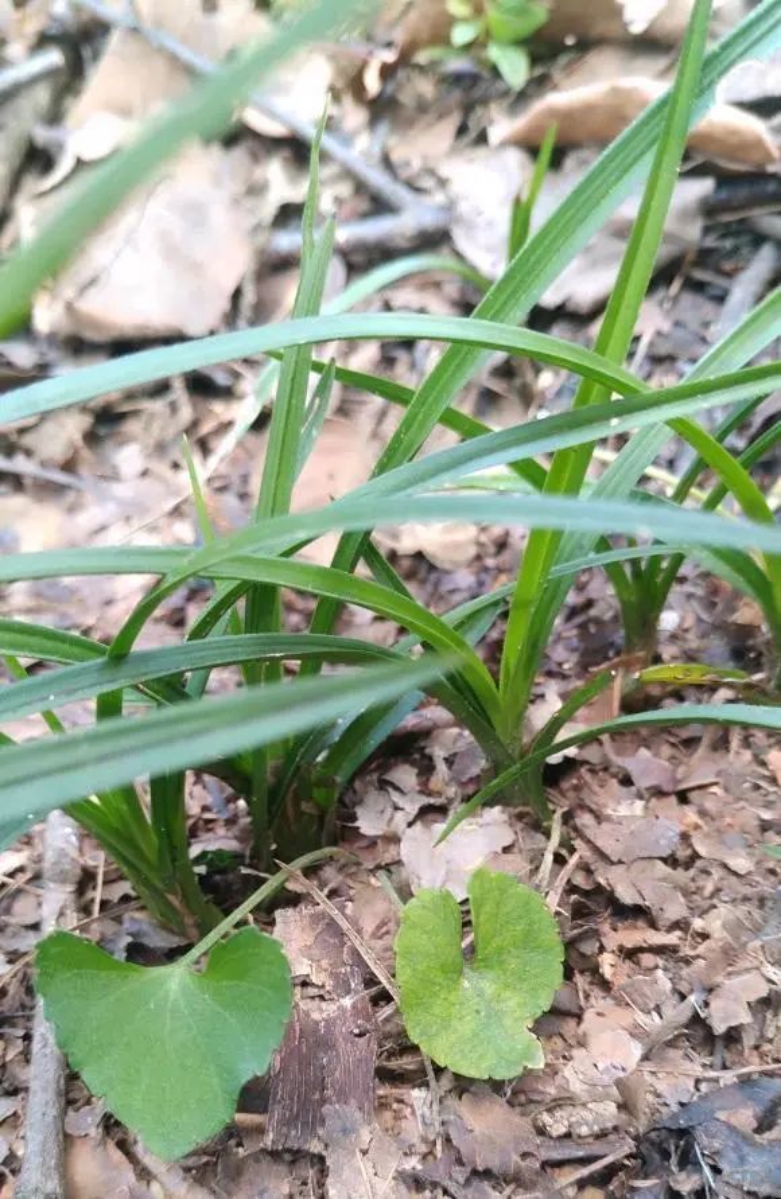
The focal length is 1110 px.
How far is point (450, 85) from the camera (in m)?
0.36
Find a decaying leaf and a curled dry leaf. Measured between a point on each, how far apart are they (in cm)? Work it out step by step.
Decaying leaf: pixel (602, 253), depth ≈ 30.3 cm
Curled dry leaf: pixel (160, 259), depth ≈ 32.8 cm
Gap across the image ≈ 12.6 cm
Depth gap = 32.8 - 30.3 = 2.5 cm
Total distance = √(gap across the image² + depth gap²) = √(12.6² + 2.5²) = 12.8 cm
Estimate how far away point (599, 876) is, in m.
0.21
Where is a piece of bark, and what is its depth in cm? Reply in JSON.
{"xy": [321, 1036], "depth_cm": 19.3}
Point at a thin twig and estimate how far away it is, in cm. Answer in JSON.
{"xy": [368, 236], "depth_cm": 32.9}
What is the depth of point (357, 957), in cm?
20.3
